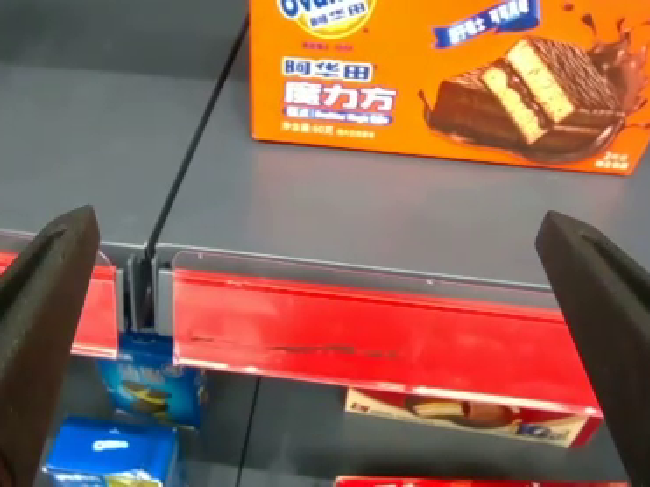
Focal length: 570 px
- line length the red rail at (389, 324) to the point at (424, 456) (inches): 19
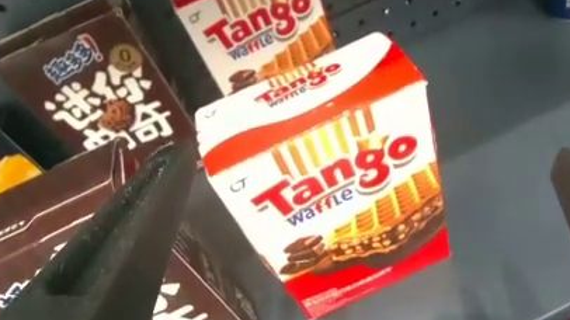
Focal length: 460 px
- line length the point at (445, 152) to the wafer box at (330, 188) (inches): 6
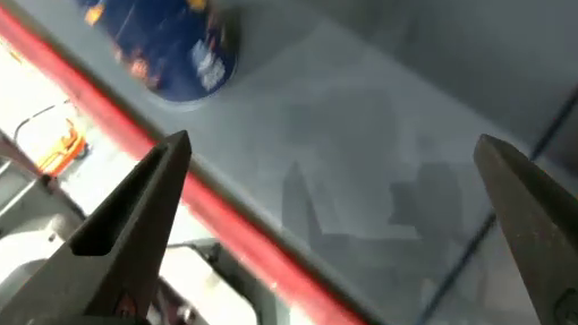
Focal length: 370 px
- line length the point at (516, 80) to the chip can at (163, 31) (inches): 9
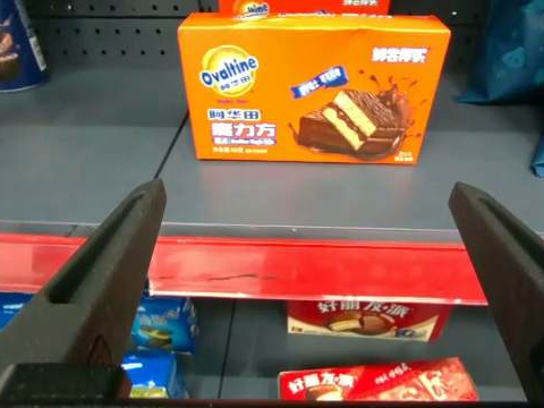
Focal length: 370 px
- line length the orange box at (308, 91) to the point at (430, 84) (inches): 4
